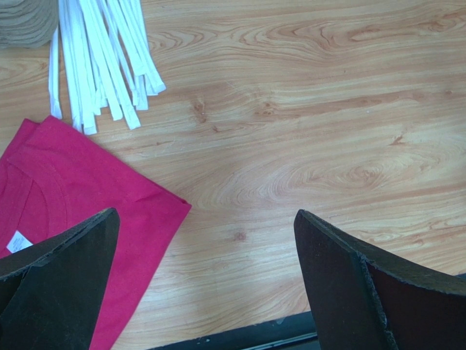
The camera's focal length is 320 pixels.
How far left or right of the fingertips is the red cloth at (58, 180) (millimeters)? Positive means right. -175
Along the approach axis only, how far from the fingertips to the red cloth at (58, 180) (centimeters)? 14.9
